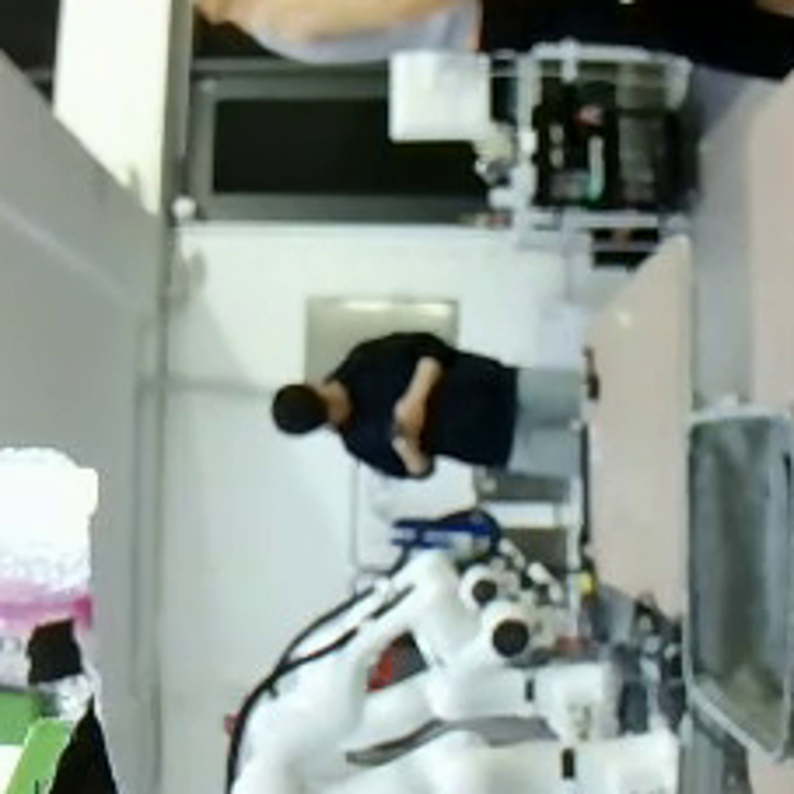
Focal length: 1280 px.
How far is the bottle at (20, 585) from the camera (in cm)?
51.1
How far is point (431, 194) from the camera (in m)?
5.983
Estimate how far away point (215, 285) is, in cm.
602.2
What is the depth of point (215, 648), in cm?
585.2
